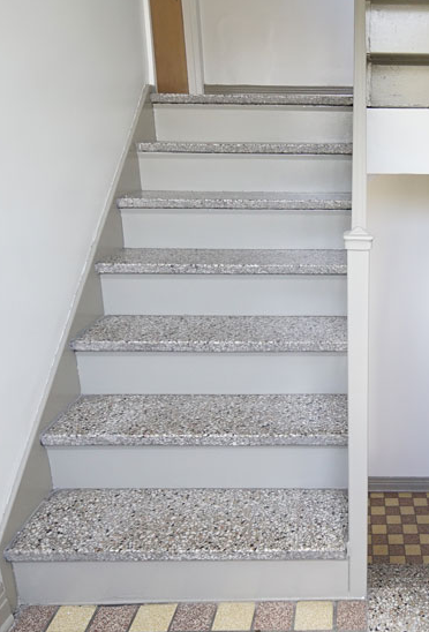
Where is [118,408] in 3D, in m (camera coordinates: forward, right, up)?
(1.98, -0.32, -0.30)

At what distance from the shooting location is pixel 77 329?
211 centimetres

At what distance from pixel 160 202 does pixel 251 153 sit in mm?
522

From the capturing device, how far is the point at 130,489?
6.05 feet

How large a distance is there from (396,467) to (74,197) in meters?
2.94

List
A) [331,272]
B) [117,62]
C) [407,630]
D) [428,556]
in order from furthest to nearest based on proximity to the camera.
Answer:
[428,556]
[117,62]
[331,272]
[407,630]

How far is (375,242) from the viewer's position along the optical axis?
373 centimetres

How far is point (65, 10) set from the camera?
2.10 metres

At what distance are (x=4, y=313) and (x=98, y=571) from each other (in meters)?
0.73

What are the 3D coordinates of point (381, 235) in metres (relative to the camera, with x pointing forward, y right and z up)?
(3.75, 1.03, 0.49)

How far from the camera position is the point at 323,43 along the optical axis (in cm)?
393

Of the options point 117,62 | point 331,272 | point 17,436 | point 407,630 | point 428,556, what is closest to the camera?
point 407,630

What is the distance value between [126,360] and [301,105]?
65.2 inches

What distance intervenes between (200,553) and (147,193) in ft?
5.50

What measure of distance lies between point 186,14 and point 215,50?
16.3 inches

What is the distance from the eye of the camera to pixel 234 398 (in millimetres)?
2036

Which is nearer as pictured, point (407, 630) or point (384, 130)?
point (407, 630)

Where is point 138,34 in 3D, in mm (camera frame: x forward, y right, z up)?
(3031, -372, 1390)

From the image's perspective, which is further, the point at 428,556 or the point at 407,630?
the point at 428,556

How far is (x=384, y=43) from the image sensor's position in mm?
2294

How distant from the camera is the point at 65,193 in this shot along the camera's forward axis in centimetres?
208

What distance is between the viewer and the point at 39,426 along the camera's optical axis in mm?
1812

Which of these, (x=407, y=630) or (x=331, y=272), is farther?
(x=331, y=272)
